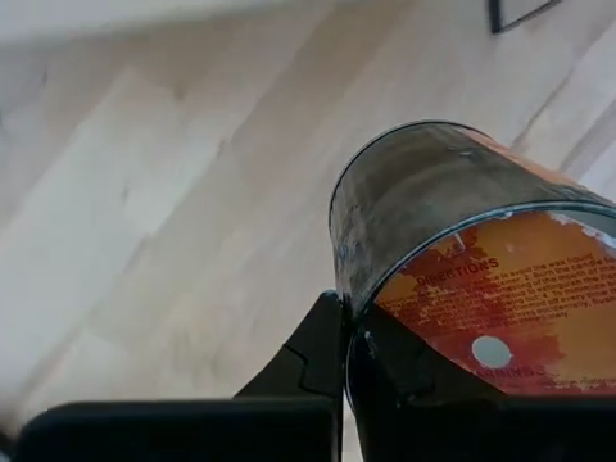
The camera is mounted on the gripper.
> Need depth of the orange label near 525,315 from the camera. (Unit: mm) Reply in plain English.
118 mm, roughly.
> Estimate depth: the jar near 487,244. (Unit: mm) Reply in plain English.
The depth is 120 mm.
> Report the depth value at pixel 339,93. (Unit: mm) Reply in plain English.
Maybe 333 mm.
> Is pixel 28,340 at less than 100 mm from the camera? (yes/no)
no
